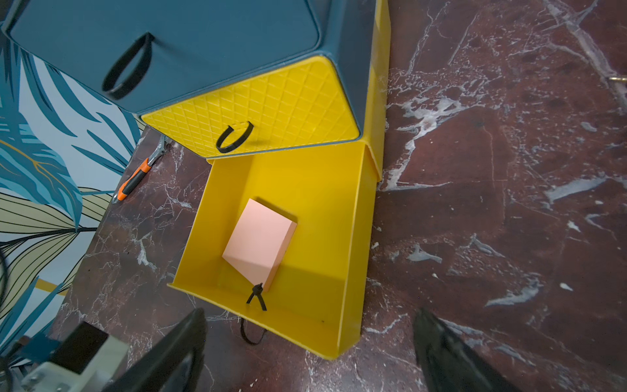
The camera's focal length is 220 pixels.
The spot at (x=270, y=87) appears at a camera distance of 14 cm.
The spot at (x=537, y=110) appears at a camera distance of 19 cm.
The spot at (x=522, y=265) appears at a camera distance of 16 cm.
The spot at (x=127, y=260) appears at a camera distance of 39 cm.
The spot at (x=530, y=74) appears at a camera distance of 20 cm.
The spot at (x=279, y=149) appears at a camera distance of 20 cm.
